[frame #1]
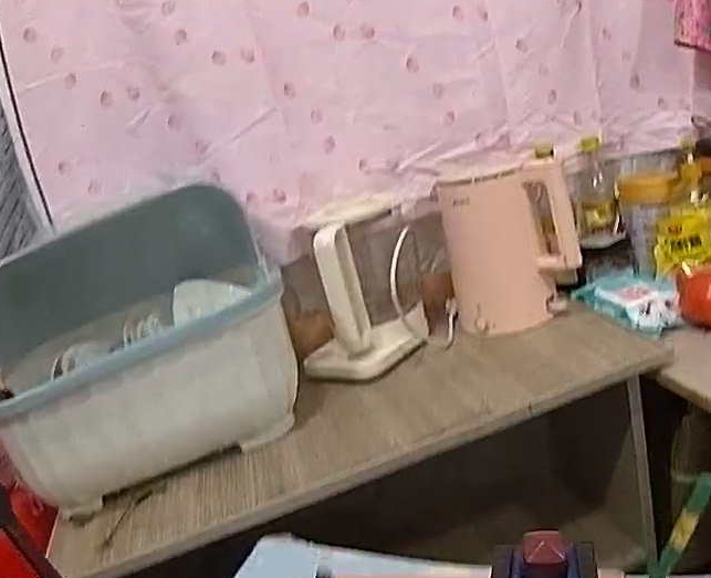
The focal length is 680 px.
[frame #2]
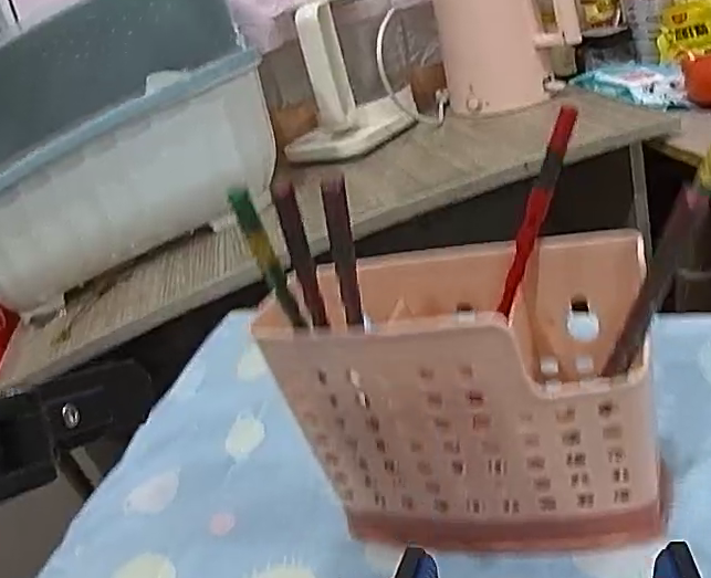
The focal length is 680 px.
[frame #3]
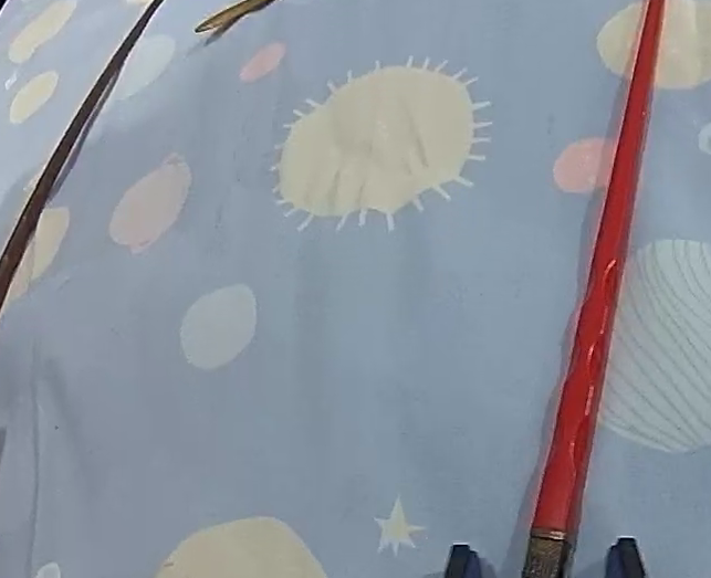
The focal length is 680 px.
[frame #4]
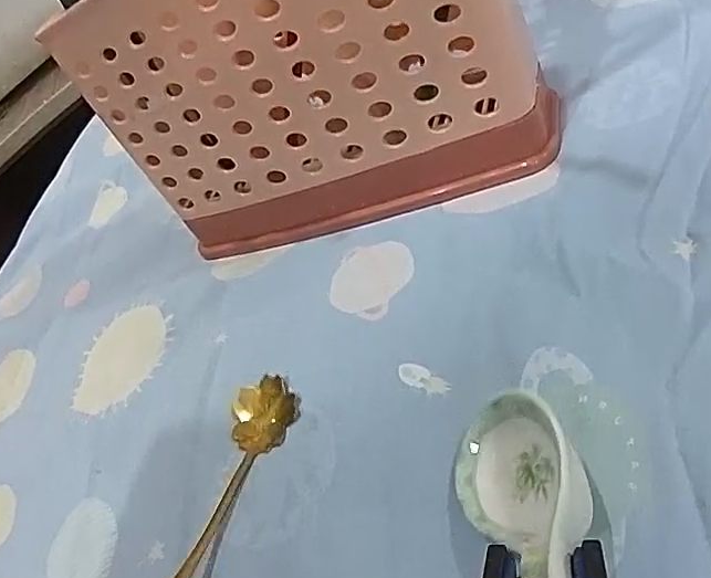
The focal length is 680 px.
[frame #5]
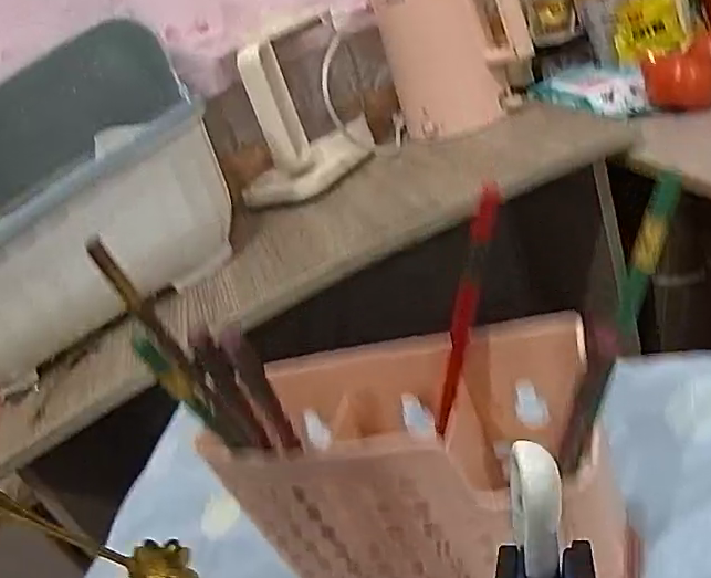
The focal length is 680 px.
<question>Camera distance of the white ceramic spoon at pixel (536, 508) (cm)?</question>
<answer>Looks like 11.2 cm.</answer>
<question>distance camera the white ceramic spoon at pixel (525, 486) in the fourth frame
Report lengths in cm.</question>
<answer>Maybe 14.4 cm.</answer>
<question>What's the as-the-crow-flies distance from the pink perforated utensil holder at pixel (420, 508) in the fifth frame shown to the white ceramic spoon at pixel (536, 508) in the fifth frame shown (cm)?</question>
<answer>Estimated: 17.7 cm.</answer>
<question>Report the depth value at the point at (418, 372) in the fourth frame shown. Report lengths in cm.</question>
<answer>About 22.2 cm.</answer>
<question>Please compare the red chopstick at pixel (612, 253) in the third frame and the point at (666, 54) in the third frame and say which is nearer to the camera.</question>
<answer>the red chopstick at pixel (612, 253) in the third frame</answer>
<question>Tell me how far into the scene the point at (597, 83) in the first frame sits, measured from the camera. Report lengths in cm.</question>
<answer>111.5 cm or so.</answer>
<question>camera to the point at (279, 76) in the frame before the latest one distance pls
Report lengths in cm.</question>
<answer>The depth is 25.6 cm.</answer>
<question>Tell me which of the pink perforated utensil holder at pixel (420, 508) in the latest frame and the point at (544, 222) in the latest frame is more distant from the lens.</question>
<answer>Farther: the point at (544, 222) in the latest frame</answer>
